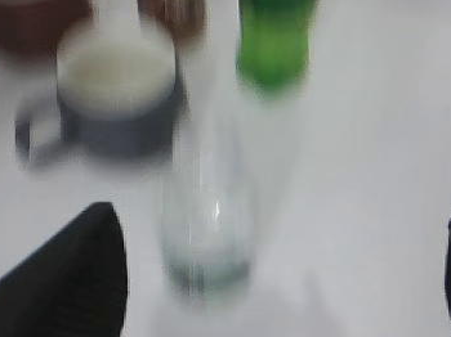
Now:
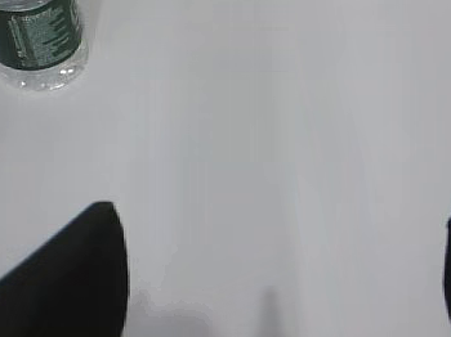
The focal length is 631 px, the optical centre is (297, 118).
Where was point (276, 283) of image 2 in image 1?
out of view
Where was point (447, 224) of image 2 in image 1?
on the gripper
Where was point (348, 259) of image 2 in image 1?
out of view
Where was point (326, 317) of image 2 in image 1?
out of view
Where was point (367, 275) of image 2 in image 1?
out of view
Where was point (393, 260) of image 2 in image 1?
out of view
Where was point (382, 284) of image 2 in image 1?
out of view
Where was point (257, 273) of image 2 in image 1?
out of view
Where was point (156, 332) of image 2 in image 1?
out of view
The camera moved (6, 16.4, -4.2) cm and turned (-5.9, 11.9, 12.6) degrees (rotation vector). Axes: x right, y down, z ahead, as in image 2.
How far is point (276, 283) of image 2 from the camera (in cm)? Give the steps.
Match in image 1: out of view, so can't triangulate
Depth by eye ~ 35.7 cm
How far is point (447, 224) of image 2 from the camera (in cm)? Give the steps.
Match in image 1: it moves with the camera, so can't triangulate
Depth by eye ~ 39.4 cm
